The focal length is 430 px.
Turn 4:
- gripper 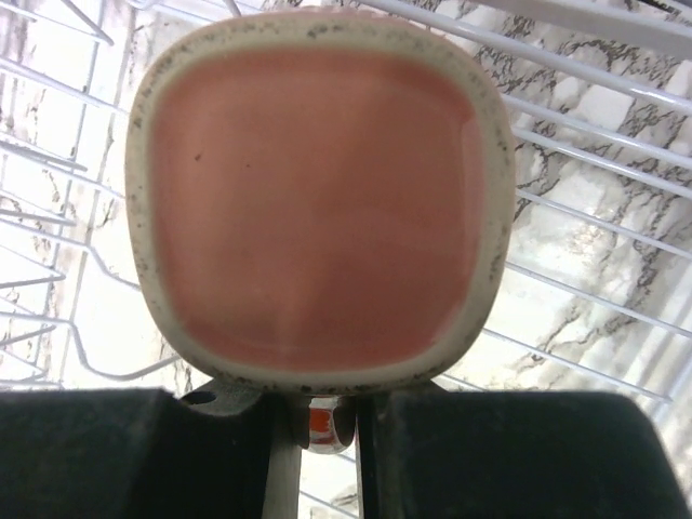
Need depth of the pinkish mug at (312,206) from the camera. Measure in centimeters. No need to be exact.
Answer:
8
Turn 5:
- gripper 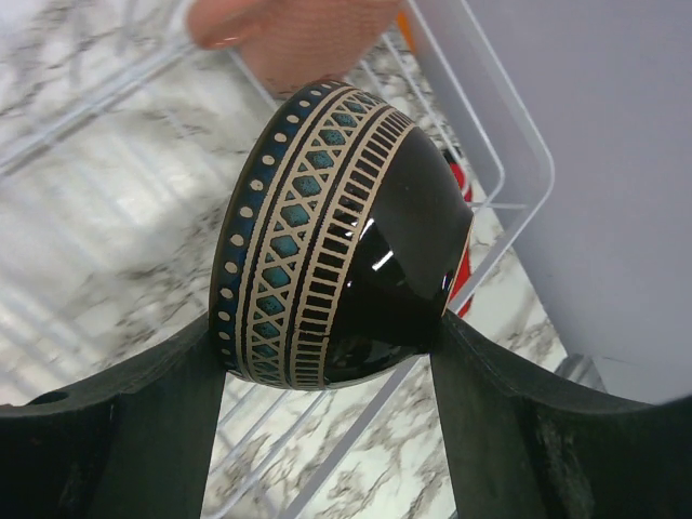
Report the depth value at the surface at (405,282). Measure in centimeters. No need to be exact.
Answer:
11
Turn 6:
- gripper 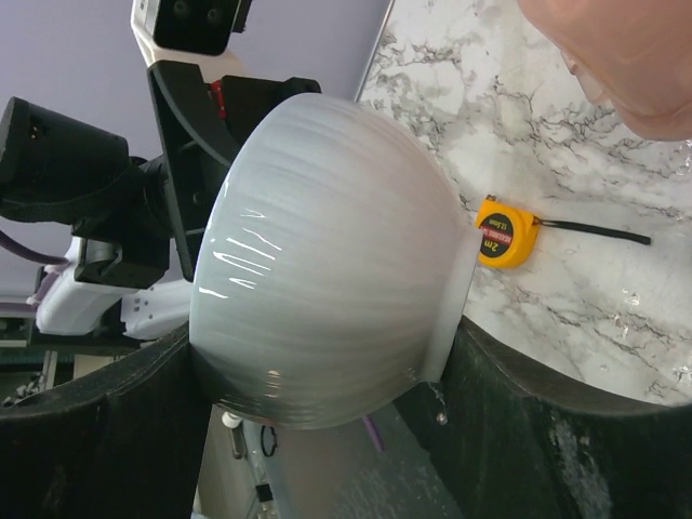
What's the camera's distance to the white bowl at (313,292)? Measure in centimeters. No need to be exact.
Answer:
10
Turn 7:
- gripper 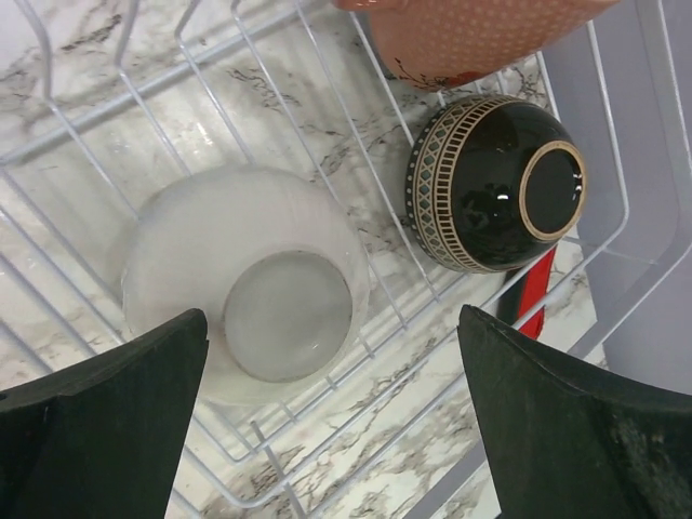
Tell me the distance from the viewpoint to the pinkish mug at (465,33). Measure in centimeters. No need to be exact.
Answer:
19
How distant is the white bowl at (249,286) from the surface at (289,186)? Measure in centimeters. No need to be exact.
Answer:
5
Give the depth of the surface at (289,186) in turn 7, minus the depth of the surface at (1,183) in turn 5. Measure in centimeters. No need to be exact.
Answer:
-6
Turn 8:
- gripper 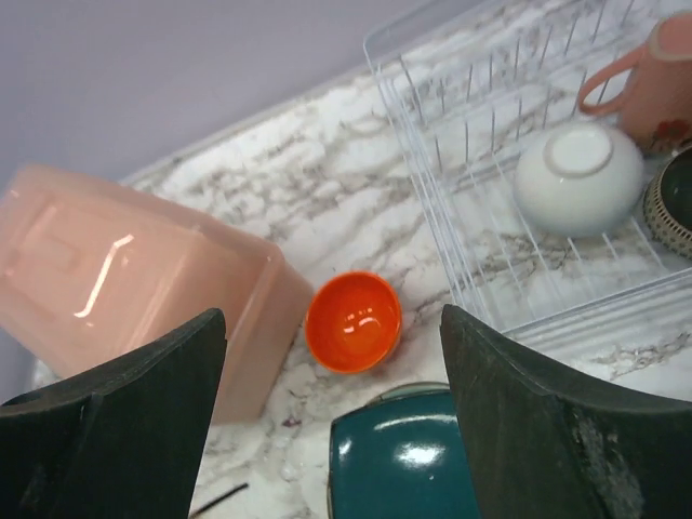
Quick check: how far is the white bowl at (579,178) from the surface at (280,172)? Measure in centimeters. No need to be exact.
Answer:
43
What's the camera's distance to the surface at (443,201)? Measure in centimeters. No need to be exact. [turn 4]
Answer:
7
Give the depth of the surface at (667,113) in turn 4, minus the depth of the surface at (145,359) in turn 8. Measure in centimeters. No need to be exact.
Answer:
8
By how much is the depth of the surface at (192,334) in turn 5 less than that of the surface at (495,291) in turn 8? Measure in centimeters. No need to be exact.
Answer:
34
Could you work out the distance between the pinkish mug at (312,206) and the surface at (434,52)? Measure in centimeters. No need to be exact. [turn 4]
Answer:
3
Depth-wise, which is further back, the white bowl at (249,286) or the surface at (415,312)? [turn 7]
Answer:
surface at (415,312)
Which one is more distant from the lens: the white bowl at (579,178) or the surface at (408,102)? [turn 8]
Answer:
surface at (408,102)
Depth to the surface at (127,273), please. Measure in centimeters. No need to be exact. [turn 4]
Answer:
25
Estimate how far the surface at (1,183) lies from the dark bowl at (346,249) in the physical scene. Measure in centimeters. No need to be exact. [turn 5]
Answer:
24
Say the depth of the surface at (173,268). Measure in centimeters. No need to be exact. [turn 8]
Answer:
38
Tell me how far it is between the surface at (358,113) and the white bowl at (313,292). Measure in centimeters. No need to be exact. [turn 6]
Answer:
5
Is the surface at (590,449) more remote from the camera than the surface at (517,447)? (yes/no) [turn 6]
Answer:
no
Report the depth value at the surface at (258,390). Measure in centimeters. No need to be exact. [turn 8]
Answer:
49
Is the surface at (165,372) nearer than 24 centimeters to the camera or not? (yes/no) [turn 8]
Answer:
yes
